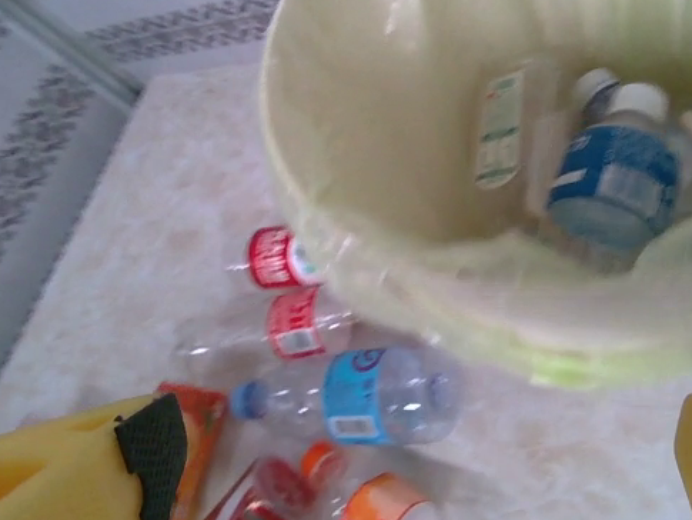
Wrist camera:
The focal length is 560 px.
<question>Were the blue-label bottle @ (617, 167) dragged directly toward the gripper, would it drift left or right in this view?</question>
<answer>left</answer>
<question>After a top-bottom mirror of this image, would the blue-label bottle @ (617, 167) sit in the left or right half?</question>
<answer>right</answer>
